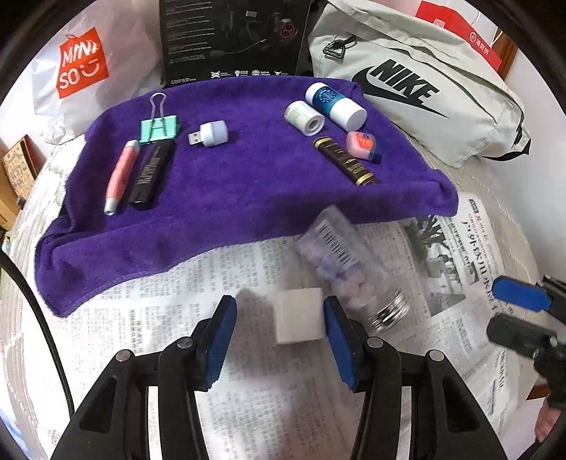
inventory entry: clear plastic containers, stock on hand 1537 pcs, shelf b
Can you tell how far the USB light seen at [211, 134] is from the camera? Give it in mm. Roughly is fine.
=> 168
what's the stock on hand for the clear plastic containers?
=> 1537 pcs
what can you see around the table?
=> purple cloth, newspaper, small tubes and bottles, a binder clip, a clear container, a white block, bags, a black box and robot grippers
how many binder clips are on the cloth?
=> just one
Give me the depth of the spot seen at [152, 173]. Give it in mm. Roughly is fine.
=> 150
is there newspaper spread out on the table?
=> yes, there is
